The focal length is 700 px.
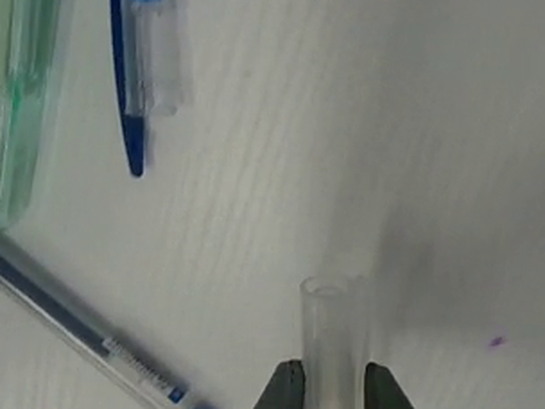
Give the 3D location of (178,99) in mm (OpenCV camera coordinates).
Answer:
(-20, -22, 159)

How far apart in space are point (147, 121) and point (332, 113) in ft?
0.142

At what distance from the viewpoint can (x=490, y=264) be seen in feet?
0.482

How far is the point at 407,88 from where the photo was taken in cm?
14.3

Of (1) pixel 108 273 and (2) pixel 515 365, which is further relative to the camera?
(1) pixel 108 273

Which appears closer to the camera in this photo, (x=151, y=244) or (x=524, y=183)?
(x=524, y=183)

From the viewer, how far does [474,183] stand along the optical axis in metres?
0.143

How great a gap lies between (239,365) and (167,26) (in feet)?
0.268

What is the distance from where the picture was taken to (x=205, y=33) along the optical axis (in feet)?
0.506

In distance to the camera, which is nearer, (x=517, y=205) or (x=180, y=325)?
(x=517, y=205)

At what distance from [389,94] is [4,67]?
8.3 cm

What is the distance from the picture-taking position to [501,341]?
15.1 cm

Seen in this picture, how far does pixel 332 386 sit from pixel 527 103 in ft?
0.233

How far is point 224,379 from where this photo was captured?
0.589 feet

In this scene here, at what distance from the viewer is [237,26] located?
151 millimetres

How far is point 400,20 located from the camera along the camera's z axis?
14.0 centimetres

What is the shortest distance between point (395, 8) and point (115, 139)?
71 millimetres

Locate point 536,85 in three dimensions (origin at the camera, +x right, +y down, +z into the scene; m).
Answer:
(0.051, -0.023, 0.134)

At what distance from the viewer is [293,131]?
0.505ft

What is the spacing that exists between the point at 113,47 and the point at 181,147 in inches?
0.99

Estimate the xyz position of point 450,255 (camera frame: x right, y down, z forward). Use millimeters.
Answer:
(39, 11, 149)
